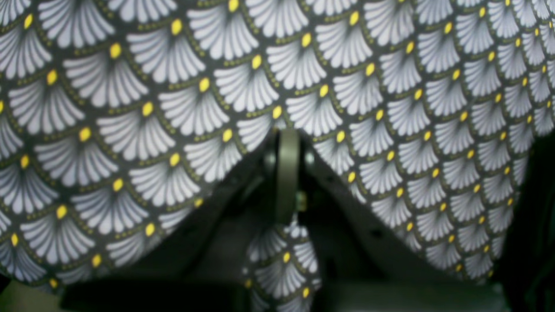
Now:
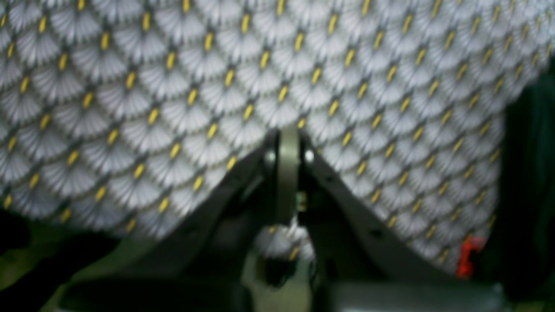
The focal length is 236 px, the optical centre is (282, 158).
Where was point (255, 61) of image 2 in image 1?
[243, 62]
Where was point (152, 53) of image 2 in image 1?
[85, 33]
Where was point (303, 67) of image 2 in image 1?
[309, 77]
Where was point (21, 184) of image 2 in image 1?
out of view
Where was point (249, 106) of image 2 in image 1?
[229, 125]
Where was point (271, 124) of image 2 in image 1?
hidden
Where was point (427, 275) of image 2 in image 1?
on the gripper
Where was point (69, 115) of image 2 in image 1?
out of view
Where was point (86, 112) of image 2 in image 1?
out of view
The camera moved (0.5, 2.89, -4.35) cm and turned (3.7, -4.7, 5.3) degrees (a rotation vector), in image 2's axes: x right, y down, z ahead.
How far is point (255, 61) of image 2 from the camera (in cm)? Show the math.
Match in image 1: (243, 62)
Lens distortion: small
Without the rotation = (243, 62) rotated by (-3.7, 4.7, -5.3) degrees = (256, 83)
Disparity in y = 83 - 61 = 22 px
Pixels from centre = 83 - 158 = -75 px
Depth = (focal length * move down - pixels from centre * move ahead) / disparity = (236 * 2.89 - (-75) * (-4.35)) / 22 = (682.04 - 326.25) / 22 = 355.79 / 22 = 16.2 cm
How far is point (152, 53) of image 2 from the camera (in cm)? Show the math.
Match in image 1: (85, 33)
Lens distortion: small
Without the rotation = (85, 33) rotated by (-3.7, 4.7, -5.3) degrees = (112, 75)
Disparity in x = 112 - 152 = -40 px
Pixels from centre = 112 - 282 = -170 px
Depth = (focal length * move right - pixels from centre * move ahead) / disparity = (236 * 0.5 - (-170) * (-4.35)) / (-40) = (118 - 739.5) / (-40) = -621.5 / (-40) = 15.5 cm
